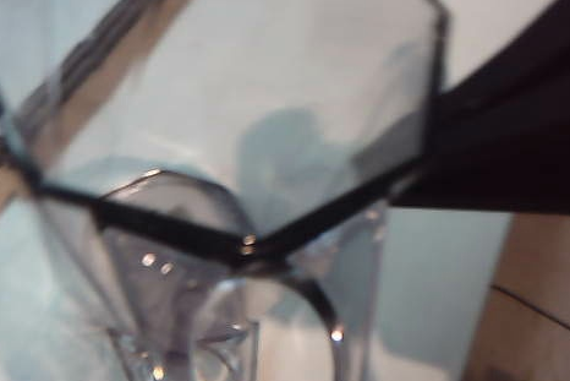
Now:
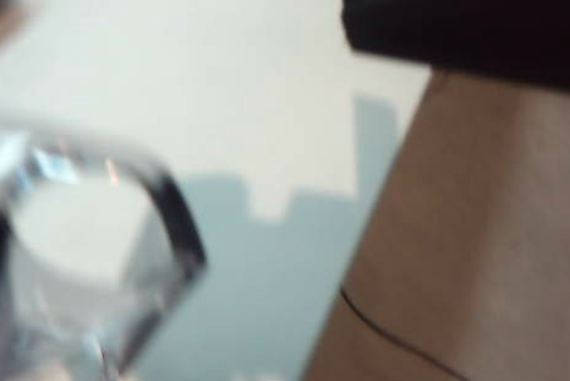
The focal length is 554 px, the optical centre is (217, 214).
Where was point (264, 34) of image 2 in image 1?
out of view
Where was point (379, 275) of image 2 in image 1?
hidden
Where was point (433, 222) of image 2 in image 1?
hidden
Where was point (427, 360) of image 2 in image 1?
[516, 303]
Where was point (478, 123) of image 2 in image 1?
hidden
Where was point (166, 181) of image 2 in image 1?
hidden
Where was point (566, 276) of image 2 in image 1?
out of view
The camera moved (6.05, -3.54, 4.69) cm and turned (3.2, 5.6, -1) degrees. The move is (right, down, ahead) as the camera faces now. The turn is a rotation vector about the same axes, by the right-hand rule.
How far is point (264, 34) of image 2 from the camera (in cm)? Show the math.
Match in image 1: out of view, so can't triangulate
Depth ≈ 24.1 cm
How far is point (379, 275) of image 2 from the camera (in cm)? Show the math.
Match in image 1: hidden, so can't triangulate
Depth ≈ 104.9 cm
